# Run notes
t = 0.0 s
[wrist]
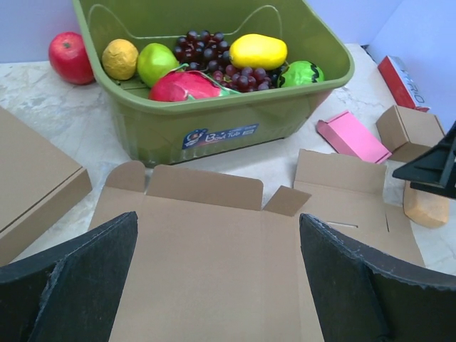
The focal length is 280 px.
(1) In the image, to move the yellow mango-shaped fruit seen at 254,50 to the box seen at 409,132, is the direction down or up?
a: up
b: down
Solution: b: down
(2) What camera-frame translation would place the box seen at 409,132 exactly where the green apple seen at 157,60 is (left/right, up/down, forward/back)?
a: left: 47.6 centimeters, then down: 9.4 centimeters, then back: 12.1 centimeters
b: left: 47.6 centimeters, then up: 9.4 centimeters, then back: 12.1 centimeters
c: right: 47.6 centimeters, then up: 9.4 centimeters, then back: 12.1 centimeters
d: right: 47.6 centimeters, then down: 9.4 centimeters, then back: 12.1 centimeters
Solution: b: left: 47.6 centimeters, then up: 9.4 centimeters, then back: 12.1 centimeters
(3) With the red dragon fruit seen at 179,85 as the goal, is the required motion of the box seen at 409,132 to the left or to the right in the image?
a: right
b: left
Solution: b: left
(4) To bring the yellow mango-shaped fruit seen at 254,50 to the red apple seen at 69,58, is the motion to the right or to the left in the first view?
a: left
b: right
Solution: a: left
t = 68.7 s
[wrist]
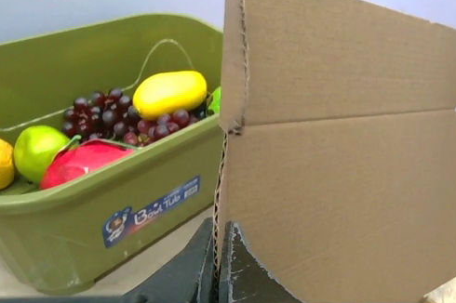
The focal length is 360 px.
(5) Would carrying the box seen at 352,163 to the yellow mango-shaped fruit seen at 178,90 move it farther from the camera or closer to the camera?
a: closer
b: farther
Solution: b: farther
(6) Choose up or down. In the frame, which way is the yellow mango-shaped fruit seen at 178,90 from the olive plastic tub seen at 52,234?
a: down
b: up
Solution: b: up
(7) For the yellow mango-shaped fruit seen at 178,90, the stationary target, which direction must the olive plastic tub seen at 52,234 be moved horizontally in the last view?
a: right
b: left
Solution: a: right
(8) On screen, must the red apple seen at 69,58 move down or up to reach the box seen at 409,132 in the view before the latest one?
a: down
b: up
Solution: a: down
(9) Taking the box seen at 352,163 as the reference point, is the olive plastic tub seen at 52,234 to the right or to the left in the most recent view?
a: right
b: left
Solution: b: left
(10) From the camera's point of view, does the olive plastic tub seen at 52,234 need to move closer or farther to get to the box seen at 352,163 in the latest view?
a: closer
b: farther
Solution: a: closer
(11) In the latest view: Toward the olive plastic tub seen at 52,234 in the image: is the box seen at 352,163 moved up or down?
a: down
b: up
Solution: a: down
